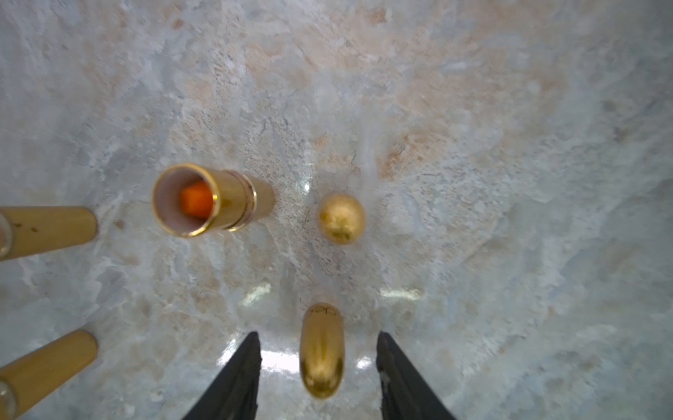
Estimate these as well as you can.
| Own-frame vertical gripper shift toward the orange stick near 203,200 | Up |
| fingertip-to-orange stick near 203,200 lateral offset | Left: 2.9cm |
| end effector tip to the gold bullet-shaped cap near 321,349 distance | 1.3cm |
